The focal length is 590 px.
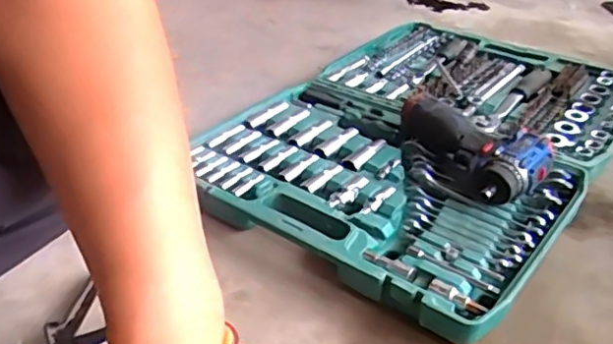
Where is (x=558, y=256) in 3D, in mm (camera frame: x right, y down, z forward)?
(283, 94, 661)

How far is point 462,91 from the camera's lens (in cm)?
90.9

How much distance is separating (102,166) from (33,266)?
17.26 inches

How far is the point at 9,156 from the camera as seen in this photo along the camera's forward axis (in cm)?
33.7

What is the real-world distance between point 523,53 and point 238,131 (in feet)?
1.703

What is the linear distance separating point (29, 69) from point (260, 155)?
0.513m

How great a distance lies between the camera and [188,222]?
0.286 metres

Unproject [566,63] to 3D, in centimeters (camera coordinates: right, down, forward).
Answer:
(43.2, -18.1, 98.1)

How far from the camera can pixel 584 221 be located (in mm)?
703

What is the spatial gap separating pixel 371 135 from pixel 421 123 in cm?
7.2

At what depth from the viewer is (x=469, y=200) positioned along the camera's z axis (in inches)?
27.37

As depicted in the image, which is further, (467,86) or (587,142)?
(467,86)

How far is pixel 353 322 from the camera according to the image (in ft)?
1.944

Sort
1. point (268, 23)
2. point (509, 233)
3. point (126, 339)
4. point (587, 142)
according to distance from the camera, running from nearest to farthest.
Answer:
point (126, 339)
point (509, 233)
point (587, 142)
point (268, 23)

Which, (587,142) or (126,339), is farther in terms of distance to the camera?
(587,142)

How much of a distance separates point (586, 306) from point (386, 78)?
50.1 cm

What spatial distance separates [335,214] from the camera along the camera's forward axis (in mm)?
670

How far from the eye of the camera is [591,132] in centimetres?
81.0

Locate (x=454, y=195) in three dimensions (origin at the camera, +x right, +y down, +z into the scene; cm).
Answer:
(17.6, 2.8, 70.4)

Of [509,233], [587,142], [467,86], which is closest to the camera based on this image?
[509,233]

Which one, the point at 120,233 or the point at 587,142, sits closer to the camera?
the point at 120,233

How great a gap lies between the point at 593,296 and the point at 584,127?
1.002ft

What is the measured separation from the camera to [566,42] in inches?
47.95
